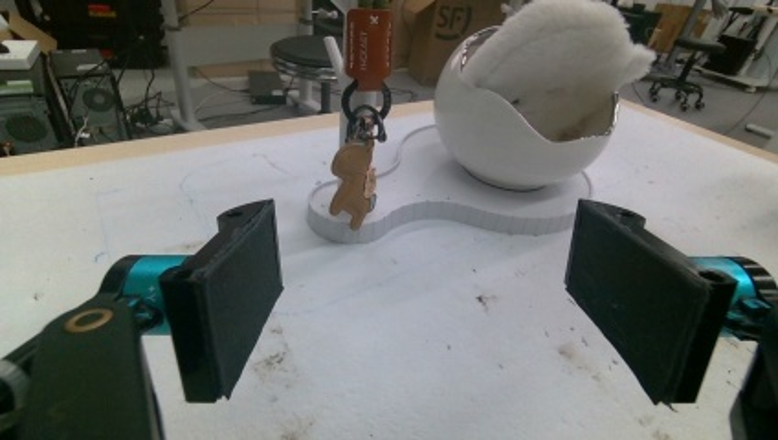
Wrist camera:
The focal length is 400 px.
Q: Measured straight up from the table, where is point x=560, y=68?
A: ~111 mm.
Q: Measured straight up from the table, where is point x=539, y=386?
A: ~0 mm.
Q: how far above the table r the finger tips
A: ~96 mm.
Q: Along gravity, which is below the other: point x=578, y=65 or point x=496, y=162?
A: Point x=496, y=162.
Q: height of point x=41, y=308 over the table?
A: ~0 mm.
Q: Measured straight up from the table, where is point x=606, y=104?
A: ~81 mm.
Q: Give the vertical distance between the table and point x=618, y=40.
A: ~131 mm.
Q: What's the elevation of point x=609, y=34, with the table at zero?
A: ~134 mm.
